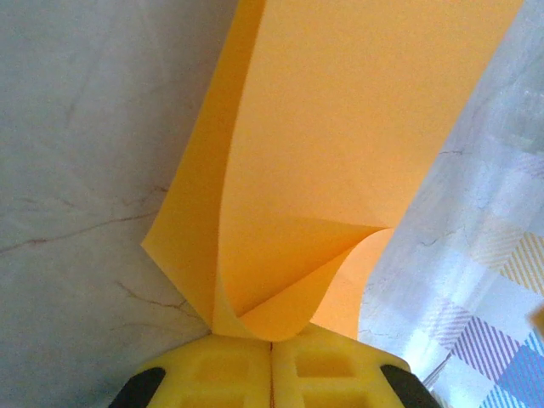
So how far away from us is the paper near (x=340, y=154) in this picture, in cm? Depth: 8.0 centimetres.
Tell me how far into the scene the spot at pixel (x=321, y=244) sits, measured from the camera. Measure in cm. Roughly 9.1 centimetres.
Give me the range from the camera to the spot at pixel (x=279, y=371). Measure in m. Close to 0.062 metres.
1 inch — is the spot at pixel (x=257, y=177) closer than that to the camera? Nope.
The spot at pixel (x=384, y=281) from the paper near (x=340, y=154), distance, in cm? Just about 9.0 centimetres.
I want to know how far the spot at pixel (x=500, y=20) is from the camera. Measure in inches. Its depth is about 4.2 inches.
